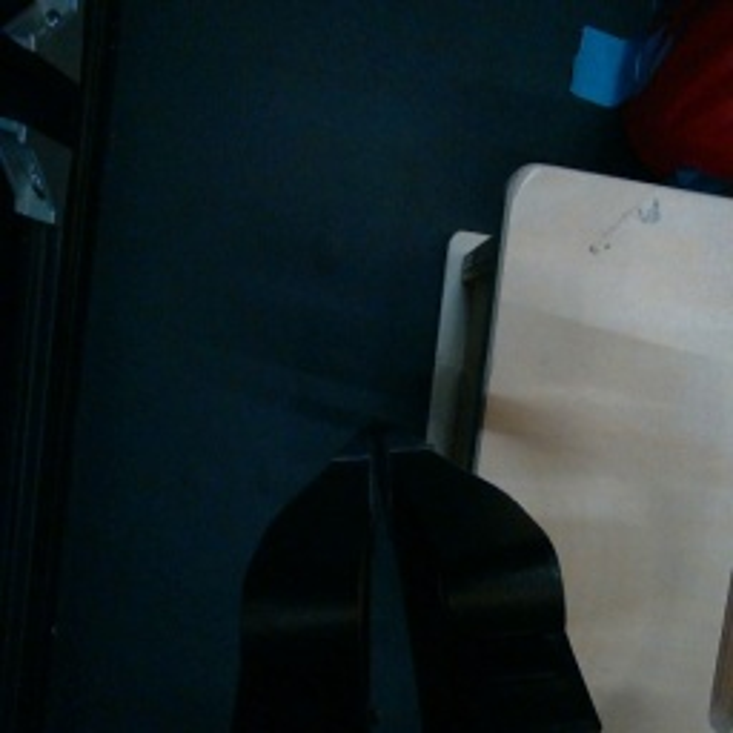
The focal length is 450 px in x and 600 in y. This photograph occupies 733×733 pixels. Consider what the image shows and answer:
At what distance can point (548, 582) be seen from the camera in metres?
0.071

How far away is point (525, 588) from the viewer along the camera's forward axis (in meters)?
0.071

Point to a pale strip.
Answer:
[459, 330]

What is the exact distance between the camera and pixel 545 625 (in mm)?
71

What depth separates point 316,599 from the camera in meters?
0.070

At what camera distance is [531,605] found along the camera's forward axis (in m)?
0.071
